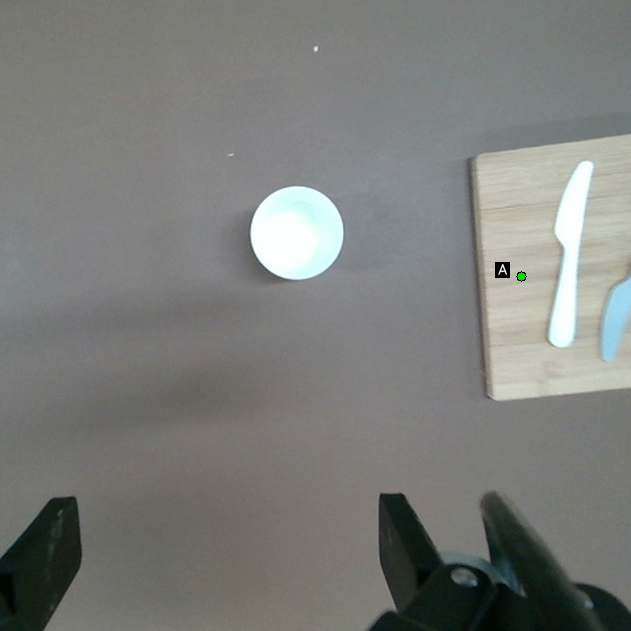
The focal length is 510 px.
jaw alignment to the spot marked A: Right by 26.3 centimetres, then up by 6.1 centimetres.
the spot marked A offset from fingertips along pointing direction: 32.9 centimetres.
